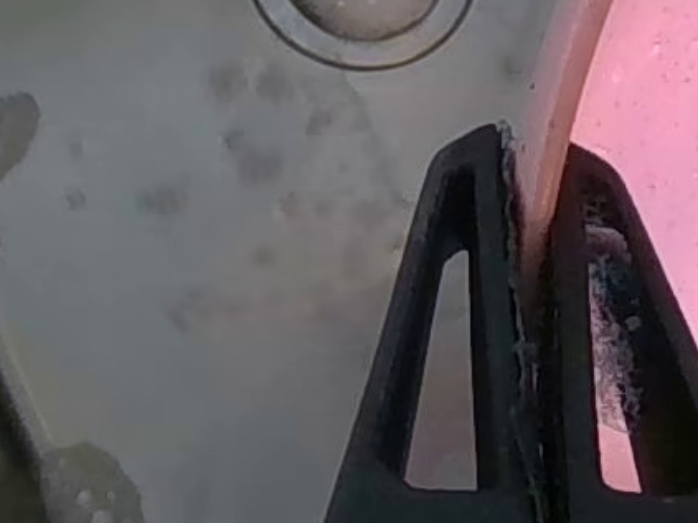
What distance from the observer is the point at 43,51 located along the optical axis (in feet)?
1.669

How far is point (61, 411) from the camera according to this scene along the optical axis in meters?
0.483

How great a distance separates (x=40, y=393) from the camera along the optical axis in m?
0.483

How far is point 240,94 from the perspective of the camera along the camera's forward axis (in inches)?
20.39

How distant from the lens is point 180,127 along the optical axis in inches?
20.13

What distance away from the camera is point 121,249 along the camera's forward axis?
49.8cm

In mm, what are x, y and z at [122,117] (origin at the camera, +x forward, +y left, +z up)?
(509, 105, 68)

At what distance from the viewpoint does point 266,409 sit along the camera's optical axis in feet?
1.615

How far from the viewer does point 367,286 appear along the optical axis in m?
0.507

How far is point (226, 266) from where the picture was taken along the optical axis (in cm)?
50.3
